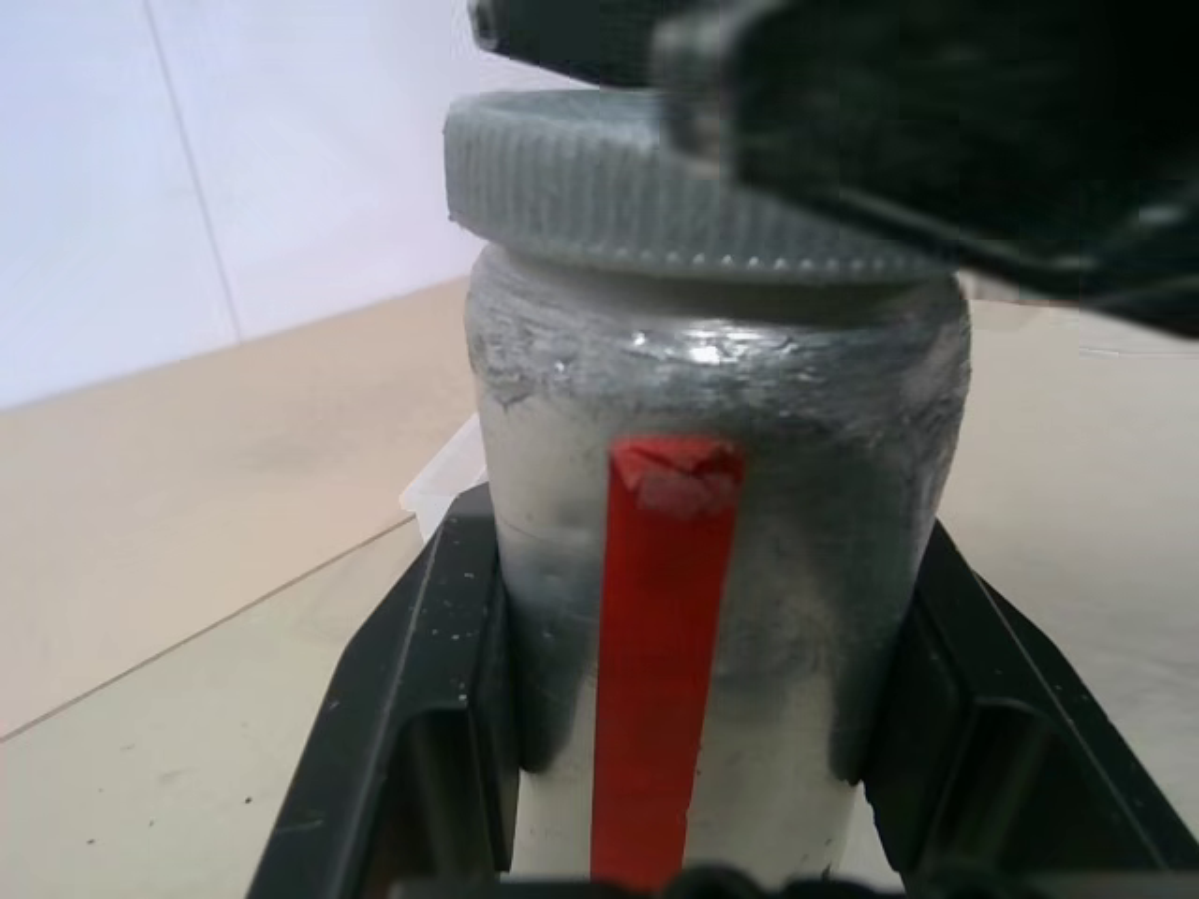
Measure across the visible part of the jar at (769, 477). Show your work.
True size: about 4.0 cm
Opposite edges: (494, 503), (951, 460)
Apparent size = sqrt((951 - 494)^2 + (503 - 460)^2) = 459 px
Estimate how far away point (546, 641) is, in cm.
6.8
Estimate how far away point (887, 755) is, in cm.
7.2
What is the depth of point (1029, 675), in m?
0.062
